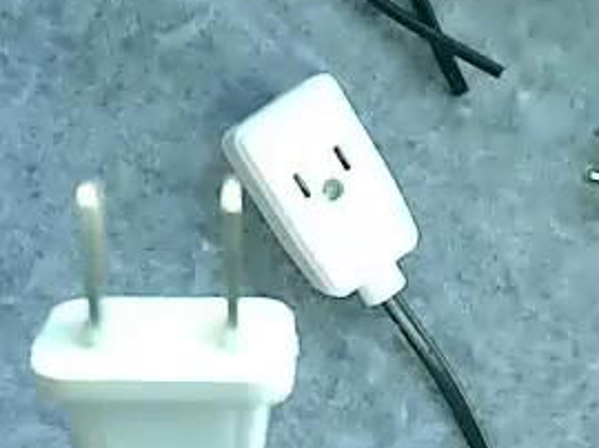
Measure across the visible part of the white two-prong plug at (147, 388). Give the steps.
Physical size ≈ 2.5 cm
Edges: (32, 354), (266, 424)
Apparent size = √((266 - 32)² + (424 - 354)²) = 244 px
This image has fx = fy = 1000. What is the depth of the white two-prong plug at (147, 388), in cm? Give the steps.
Depth = focal length · physical size / apparent size = 1000 · 2.5 / 244 = 10.2 cm
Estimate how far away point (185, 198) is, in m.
0.253
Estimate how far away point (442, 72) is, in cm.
26.0
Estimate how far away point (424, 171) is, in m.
0.261
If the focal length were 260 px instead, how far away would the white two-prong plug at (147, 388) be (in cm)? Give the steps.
Depth = focal length · physical size / apparent size = 260 · 2.5 / 244 = 2.7 cm
